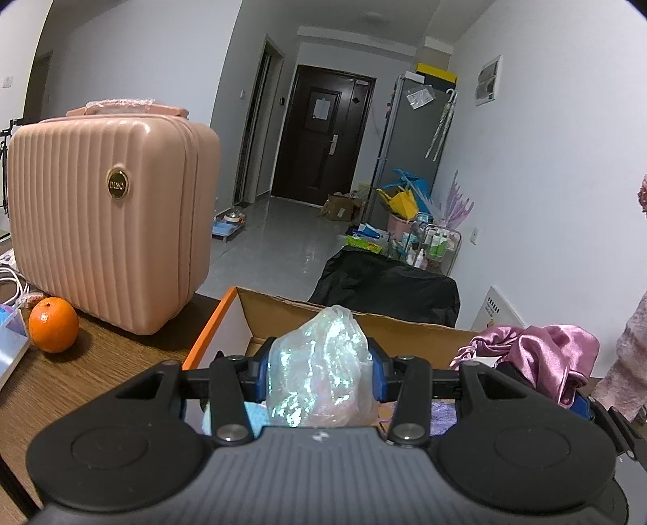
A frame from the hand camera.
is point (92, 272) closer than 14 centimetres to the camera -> no
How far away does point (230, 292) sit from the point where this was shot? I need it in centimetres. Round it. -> 30 centimetres
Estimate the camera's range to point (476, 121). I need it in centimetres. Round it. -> 172 centimetres
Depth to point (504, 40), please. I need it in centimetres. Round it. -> 124 centimetres
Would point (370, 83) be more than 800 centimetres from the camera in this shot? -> no
